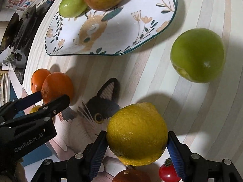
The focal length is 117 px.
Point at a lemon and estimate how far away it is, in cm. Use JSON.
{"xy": [137, 134], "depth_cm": 8.9}
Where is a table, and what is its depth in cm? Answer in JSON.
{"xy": [234, 107], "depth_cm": 10.7}
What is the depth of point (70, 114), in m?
0.187
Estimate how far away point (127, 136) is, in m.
0.090
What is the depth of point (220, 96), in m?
0.114
